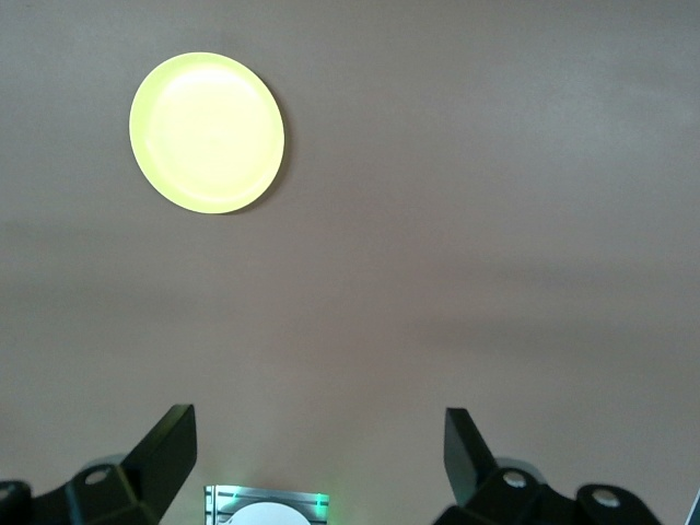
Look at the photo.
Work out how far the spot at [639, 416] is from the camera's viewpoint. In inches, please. The spot at [639, 416] sits about 24.1 inches away.
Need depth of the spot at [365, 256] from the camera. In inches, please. Estimated at 21.8 inches.
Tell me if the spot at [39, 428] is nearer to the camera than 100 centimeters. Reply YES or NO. YES.
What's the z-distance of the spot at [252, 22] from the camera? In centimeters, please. Looks like 48.1 centimeters.
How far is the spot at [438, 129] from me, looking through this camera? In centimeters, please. About 51.0 centimeters from the camera.
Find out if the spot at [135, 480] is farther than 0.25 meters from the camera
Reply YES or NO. NO.
